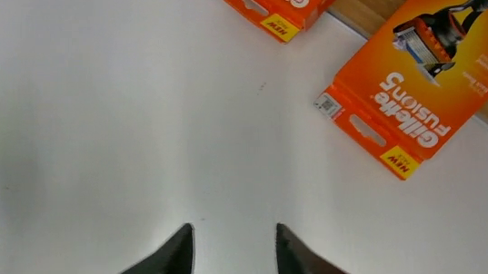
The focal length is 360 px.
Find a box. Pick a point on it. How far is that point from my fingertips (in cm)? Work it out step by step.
Where the fingertips would meet: pixel (232, 233), depth ≈ 14.9 cm
Box: pixel (453, 43), depth ≈ 27.5 cm
Ahead = object depth - fingertip depth = 27.5 - 14.9 = 12.6 cm
Right of the fingertips ≈ 17.1 cm
Down from the fingertips ≈ -13.1 cm
Total distance = √(ahead² + right² + down²) = √(12.6² + 17.1² + (-13.1)²) = 25.0 cm
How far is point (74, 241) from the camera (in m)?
0.35
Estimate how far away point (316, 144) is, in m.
0.32
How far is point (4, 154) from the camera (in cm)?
36.8
